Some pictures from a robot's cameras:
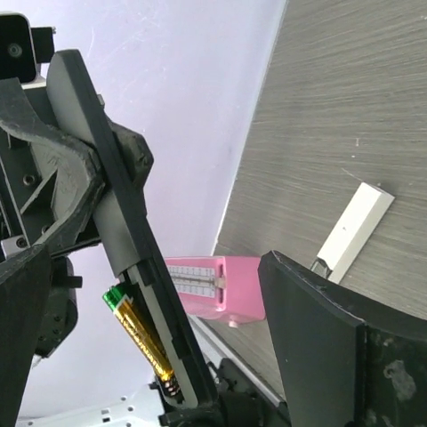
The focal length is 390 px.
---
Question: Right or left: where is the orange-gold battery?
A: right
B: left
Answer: B

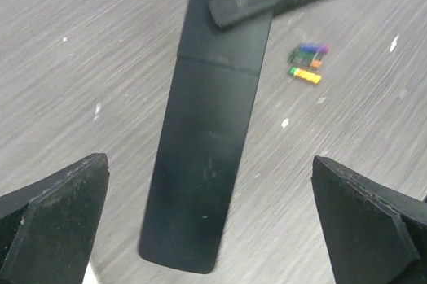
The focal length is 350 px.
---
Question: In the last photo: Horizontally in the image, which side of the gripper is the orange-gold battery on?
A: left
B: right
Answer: B

